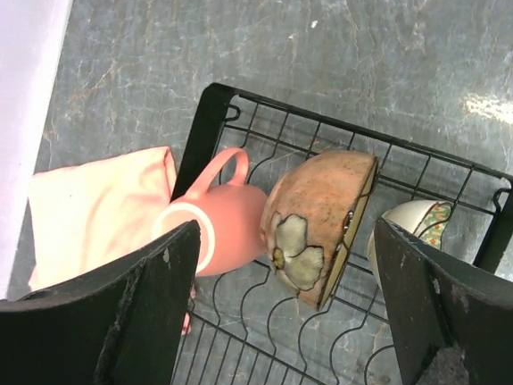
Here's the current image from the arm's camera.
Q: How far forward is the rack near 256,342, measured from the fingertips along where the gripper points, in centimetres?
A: 3.0 centimetres
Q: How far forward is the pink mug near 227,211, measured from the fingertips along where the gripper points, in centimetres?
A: 8.2 centimetres
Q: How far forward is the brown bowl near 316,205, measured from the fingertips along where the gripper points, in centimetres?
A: 5.5 centimetres
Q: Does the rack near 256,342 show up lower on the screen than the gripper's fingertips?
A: yes
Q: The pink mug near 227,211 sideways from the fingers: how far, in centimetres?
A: left 4.9 centimetres
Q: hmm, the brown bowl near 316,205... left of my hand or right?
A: right
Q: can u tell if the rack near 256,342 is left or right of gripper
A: left
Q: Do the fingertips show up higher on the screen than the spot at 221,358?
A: yes
